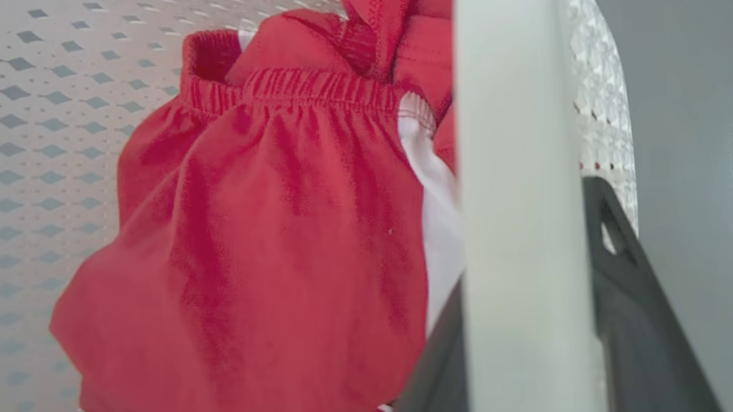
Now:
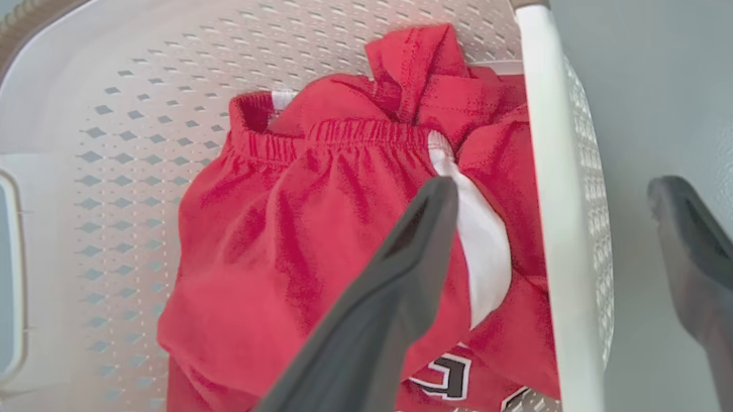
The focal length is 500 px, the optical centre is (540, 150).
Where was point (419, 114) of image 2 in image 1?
[395, 69]
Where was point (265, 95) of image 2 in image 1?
[229, 34]
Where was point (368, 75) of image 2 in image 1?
[339, 12]
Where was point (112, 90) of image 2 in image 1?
[38, 13]
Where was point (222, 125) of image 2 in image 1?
[177, 72]
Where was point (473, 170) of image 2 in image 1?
[449, 151]
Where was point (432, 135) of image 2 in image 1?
[407, 99]
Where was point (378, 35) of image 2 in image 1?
out of view
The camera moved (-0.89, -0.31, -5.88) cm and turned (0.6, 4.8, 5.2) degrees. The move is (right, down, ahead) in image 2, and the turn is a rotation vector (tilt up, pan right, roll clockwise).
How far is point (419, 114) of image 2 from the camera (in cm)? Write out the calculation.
In image 1: (395, 69)
Lens distortion: small
With the camera's turn undone = (395, 69) rotated by (-0.6, -4.8, -5.2) degrees = (342, 88)
Shift in x = 342 - 419 = -77 px
Pixels from centre = 342 - 540 = -198 px
Depth = (focal length * move right - pixels from centre * move ahead) / shift = (500 * (-0.89) - (-198) * (-5.88)) / (-77) = (-445 - 1164.24) / (-77) = -1609.24 / (-77) = 20.9 cm
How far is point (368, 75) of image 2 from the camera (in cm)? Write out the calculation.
In image 1: (339, 12)
Lens distortion: small
With the camera's turn undone = (339, 12) rotated by (-0.6, -4.8, -5.2) degrees = (277, 34)
Shift in x = 277 - 368 = -91 px
Pixels from centre = 277 - 540 = -263 px
Depth = (focal length * move right - pixels from centre * move ahead) / shift = (500 * (-0.89) - (-263) * (-5.88)) / (-91) = (-445 - 1546.44) / (-91) = -1991.44 / (-91) = 21.9 cm
